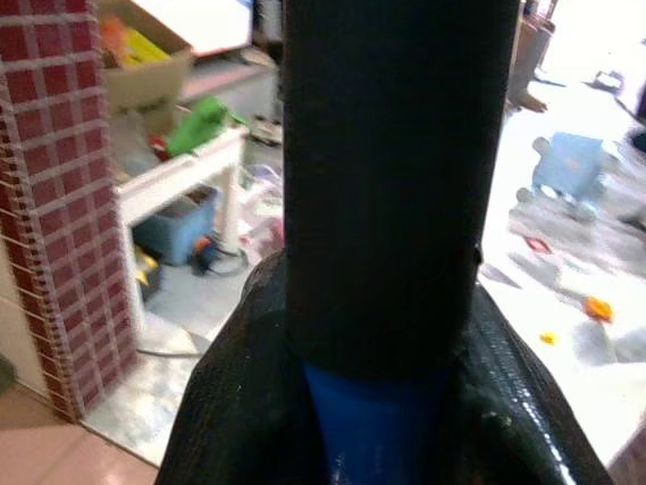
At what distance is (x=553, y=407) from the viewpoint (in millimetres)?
58

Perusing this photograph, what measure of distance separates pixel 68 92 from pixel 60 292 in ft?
1.010

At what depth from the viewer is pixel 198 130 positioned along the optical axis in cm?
114.7

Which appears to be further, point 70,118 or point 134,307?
point 134,307

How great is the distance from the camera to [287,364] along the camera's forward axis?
0.060 m

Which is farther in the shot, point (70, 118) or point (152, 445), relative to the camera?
point (152, 445)

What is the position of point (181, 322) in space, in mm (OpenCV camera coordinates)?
(-341, 190, 1109)

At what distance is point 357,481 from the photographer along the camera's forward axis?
0.063 metres

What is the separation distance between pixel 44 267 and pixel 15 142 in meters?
0.199

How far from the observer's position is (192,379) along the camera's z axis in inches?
2.58

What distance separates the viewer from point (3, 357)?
2.898ft

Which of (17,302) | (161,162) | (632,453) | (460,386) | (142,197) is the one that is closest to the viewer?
(460,386)

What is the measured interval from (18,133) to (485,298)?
64.8 centimetres

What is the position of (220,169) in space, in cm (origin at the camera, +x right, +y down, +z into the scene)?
(-26.5, -18.9, 119.3)

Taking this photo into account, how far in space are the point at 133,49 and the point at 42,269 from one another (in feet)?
2.166

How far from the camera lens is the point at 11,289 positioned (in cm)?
73.9

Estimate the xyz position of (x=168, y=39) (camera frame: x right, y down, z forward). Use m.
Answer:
(-0.390, -0.513, 1.151)

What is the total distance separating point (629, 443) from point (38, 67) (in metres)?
0.895

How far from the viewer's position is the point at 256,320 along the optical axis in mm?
64

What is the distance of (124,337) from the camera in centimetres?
91.6

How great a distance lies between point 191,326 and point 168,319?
5.9 centimetres

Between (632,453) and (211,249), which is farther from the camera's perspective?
(211,249)

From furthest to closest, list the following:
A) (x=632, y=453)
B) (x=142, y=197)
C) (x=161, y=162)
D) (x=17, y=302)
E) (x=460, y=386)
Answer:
(x=161, y=162)
(x=142, y=197)
(x=17, y=302)
(x=632, y=453)
(x=460, y=386)
